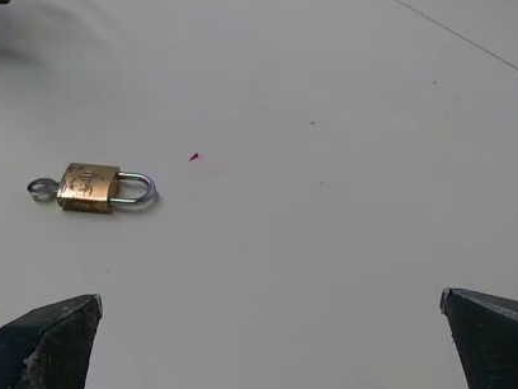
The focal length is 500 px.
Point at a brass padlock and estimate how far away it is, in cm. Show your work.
Location: (89, 187)
Opposite edges: (30, 183), (156, 193)
Span in the image = √((156 - 30)² + (193 - 183)²) = 126 px
Actual span ≈ 5.8 cm
Depth = focal length · actual span / span in the image = 500 · 5.8 / 126 = 23.0 cm
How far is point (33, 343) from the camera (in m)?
0.071
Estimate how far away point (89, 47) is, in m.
0.300
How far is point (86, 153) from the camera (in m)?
0.241
